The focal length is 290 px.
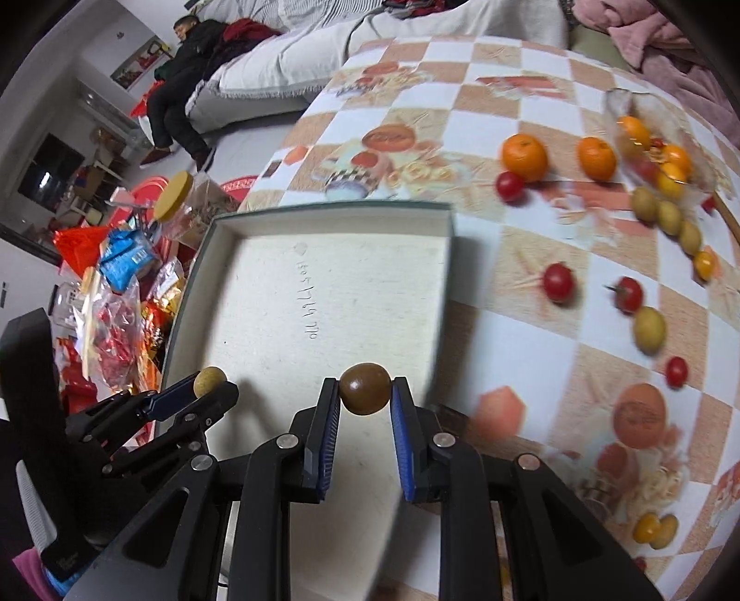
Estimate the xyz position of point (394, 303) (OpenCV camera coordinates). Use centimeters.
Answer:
(2.0, -0.7, 17.8)

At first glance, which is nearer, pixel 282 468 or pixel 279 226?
pixel 282 468

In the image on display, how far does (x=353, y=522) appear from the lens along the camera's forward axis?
14.6 centimetres

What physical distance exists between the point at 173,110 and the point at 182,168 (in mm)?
564

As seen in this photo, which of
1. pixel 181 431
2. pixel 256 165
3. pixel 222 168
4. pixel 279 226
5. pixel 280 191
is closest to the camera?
pixel 181 431

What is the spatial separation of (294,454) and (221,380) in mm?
130

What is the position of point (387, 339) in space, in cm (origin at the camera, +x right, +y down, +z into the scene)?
(1.5, 1.5, 17.3)

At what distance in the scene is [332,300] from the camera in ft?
0.634

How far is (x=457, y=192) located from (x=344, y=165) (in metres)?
0.107

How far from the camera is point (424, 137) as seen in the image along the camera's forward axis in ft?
0.698

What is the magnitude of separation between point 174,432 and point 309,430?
0.308ft

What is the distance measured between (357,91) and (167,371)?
37.1cm

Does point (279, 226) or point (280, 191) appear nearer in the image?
point (279, 226)

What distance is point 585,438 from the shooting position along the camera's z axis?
116 mm

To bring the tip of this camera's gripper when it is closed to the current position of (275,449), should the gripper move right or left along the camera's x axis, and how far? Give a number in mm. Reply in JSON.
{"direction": "left", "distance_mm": 26}

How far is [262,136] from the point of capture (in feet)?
4.227

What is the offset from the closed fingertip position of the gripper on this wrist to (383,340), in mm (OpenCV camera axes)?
(12, -21, 45)

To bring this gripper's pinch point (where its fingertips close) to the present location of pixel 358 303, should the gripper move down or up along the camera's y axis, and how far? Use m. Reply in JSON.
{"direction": "up", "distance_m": 0.044}

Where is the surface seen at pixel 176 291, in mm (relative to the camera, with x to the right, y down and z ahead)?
(-355, -47, 457)

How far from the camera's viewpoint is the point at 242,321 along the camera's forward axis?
0.217 metres

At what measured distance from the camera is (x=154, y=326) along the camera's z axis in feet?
1.360

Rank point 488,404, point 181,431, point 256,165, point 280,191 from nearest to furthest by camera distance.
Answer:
point 181,431 < point 488,404 < point 280,191 < point 256,165

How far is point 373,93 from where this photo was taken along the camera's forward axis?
25.7 cm

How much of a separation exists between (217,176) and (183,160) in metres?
0.761

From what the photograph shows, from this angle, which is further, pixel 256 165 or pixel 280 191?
pixel 256 165

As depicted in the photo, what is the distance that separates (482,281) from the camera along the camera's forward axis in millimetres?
165

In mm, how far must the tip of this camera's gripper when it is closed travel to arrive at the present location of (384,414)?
40
